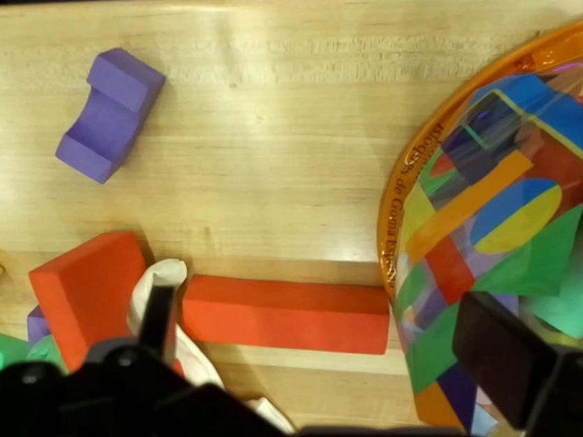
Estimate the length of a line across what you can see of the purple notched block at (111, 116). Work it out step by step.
True size: about 4.0 cm
Edge pixels: (86, 103), (140, 131)
Size in pixels = sqrt((140 - 86)^2 + (131 - 103)^2) = 61 px
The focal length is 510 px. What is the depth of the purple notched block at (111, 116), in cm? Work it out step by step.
Depth = focal length * true size / size in pixels = 510 * 4.0 / 61 = 33.4 cm
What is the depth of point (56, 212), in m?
0.41
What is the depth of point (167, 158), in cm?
36.8
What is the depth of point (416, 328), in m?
0.22
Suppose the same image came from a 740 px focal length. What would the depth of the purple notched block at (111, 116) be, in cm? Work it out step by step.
Depth = focal length * true size / size in pixels = 740 * 4.0 / 61 = 48.5 cm
